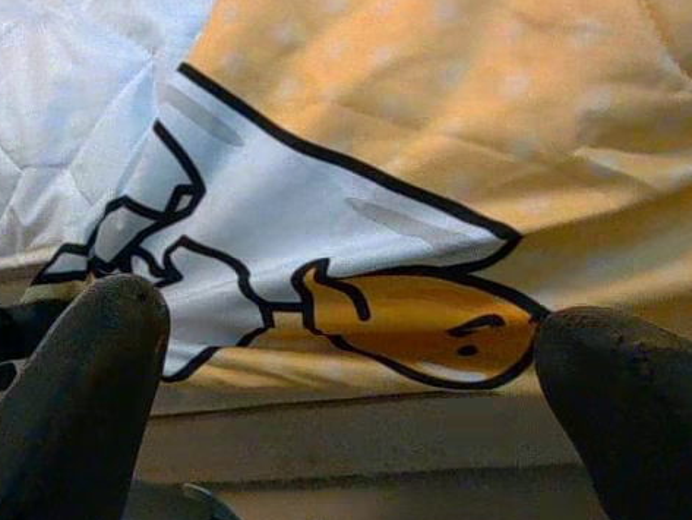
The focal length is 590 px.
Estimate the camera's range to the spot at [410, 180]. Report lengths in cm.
Approx. 23 cm
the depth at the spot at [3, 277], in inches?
Approx. 15 in
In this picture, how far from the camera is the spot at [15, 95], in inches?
Approx. 14 in
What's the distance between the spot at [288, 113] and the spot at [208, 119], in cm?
Approx. 5 cm
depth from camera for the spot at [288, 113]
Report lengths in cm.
Approx. 26 cm
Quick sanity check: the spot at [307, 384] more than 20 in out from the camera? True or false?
False
